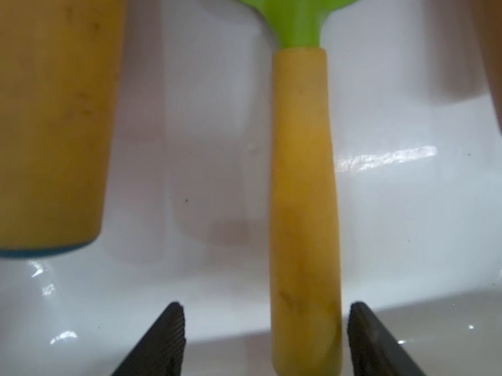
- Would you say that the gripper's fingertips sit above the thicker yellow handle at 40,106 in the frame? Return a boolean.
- False.
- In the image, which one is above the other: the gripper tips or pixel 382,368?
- In the image, the gripper tips are above pixel 382,368.
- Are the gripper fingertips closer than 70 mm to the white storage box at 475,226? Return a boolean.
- false
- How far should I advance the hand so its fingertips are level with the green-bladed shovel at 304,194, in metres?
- 0.008 m more.
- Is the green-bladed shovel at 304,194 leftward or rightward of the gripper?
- Right!
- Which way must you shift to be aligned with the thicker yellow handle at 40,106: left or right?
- Hmm, left.
